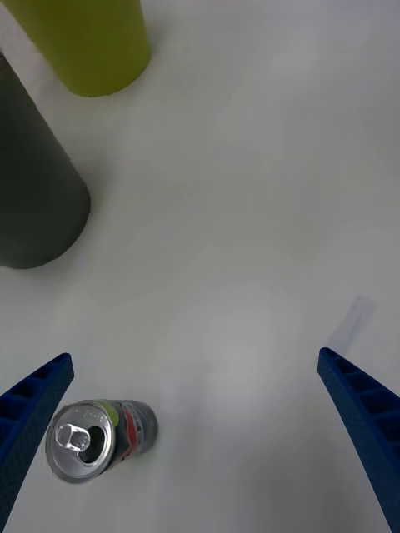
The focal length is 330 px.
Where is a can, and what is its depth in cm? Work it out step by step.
Position in the image: (85, 441)
Edges: (83, 402), (114, 465)
Size in the image = √((114 − 83)² + (465 − 402)²) = 70 px
Physical size ≈ 4.9 cm
Distance from the camera = focal length × physical size / size in the image = 330 × 4.9 / 70 = 23.1 cm
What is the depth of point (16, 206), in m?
0.319
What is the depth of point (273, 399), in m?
0.307
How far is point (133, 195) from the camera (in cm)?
42.5
